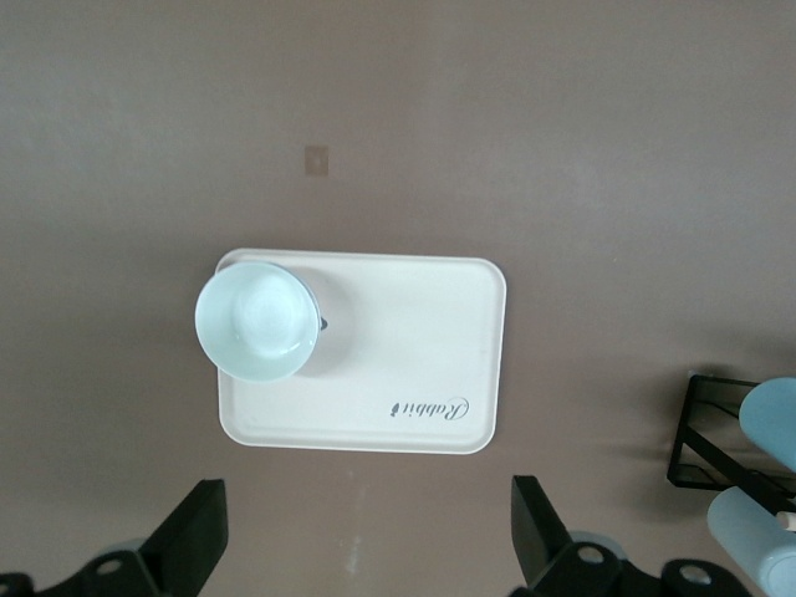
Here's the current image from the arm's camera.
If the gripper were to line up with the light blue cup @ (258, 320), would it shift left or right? Left
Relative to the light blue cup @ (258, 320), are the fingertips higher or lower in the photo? Lower
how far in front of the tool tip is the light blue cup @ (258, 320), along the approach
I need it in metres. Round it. Approx. 0.34 metres
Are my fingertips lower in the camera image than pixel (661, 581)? No
